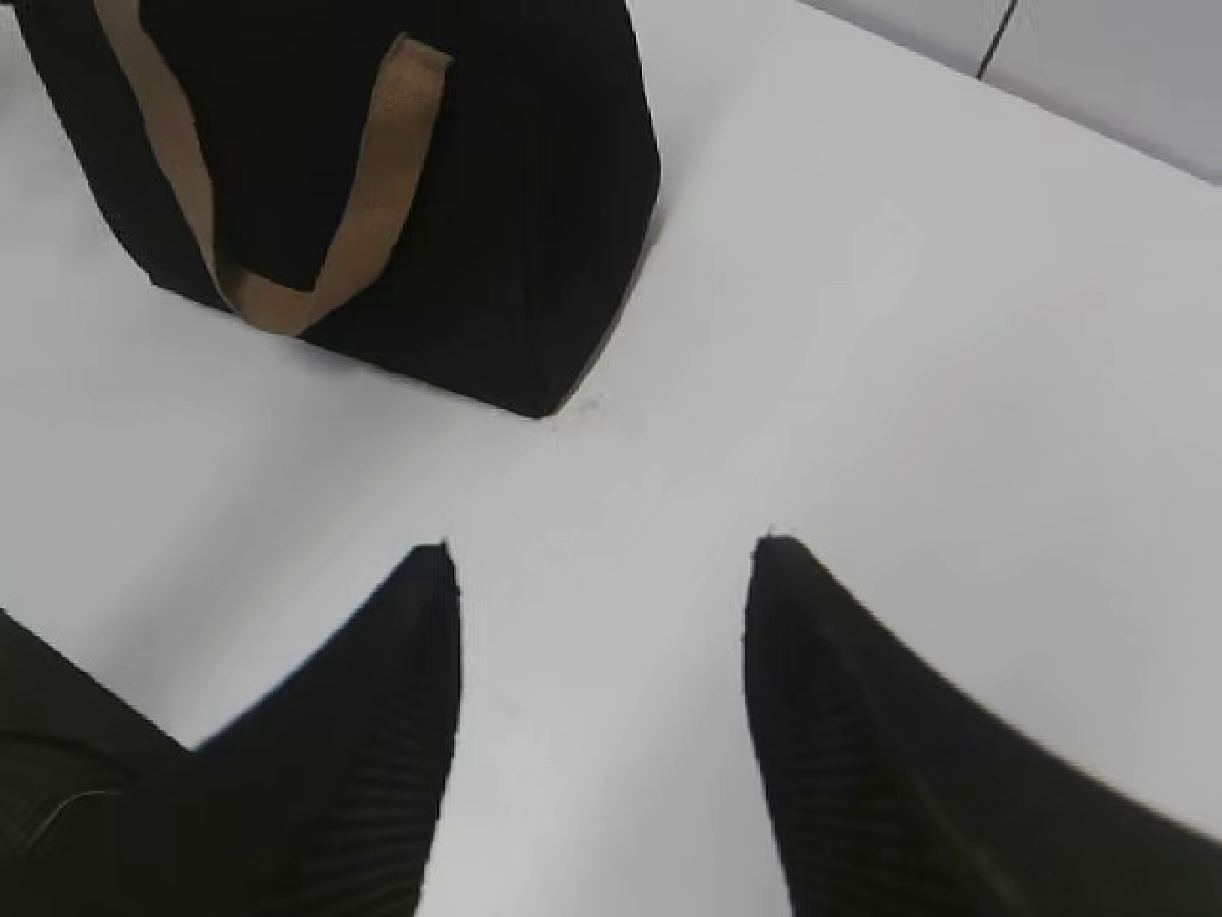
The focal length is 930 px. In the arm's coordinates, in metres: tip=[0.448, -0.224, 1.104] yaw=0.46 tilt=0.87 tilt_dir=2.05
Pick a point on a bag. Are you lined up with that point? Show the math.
Bag: pixel (409, 186)
Spot straight below the gripper: (614, 798)
Offset right in the picture ≈ -0.081 m
Offset up in the picture ≈ 0.229 m
Picture right, in the arm's axes = (cos(yaw), sin(yaw)) = (cos(0.46), sin(0.46)) = (0.896, 0.444)
Picture up, in the arm's axes = (-sin(yaw), cos(yaw)) = (-0.444, 0.896)
Move = offset right * picture right + offset up * picture up = -0.081 * (0.896, 0.444) + 0.229 * (-0.444, 0.896) = (-0.174, 0.169) m
Goal = tip + move = (0.448, -0.224) + (-0.174, 0.169) = (0.274, -0.055) m
Distance to move = sqrt((-0.174)^2 + 0.169^2) = 0.243 m
Lined up (within 0.02 m)? 0.243 >= 0.02, so no
